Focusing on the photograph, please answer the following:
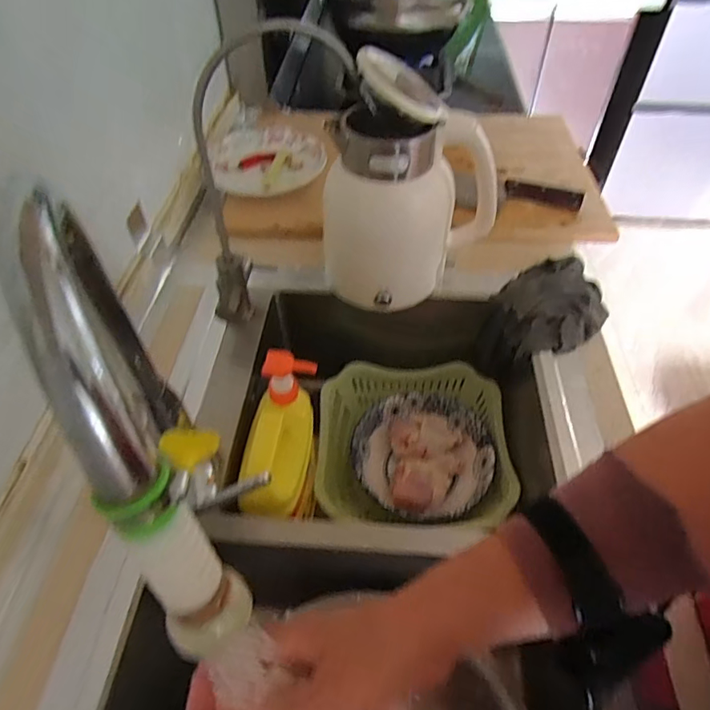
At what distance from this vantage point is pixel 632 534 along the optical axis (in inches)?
11.12

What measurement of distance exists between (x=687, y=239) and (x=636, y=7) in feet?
2.740

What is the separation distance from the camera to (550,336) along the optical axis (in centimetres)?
62.7

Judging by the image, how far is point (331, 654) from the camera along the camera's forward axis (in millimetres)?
295

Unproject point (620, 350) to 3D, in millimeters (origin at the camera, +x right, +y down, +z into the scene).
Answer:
(928, -15, 1782)

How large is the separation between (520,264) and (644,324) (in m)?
1.323

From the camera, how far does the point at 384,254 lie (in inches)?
24.08

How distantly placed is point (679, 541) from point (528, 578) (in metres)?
0.083

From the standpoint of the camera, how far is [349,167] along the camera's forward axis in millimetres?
559

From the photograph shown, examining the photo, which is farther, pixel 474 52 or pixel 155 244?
pixel 474 52

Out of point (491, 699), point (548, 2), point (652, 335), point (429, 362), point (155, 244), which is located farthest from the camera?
point (652, 335)

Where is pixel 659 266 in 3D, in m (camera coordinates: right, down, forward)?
(1.126, -0.328, 1.888)

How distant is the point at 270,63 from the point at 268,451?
0.750 m

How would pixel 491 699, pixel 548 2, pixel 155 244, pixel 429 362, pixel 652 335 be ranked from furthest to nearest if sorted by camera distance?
pixel 652 335 > pixel 548 2 > pixel 429 362 > pixel 155 244 > pixel 491 699

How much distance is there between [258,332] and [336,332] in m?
0.129

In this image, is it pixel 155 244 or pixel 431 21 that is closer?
pixel 155 244

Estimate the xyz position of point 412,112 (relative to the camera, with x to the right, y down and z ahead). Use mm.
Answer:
(57, -241, 506)

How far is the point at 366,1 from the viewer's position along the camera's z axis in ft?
3.315

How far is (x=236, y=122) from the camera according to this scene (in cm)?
100.9

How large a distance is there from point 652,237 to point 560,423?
1731 mm

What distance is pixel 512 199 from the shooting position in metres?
0.774

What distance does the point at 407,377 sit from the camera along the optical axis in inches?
29.40
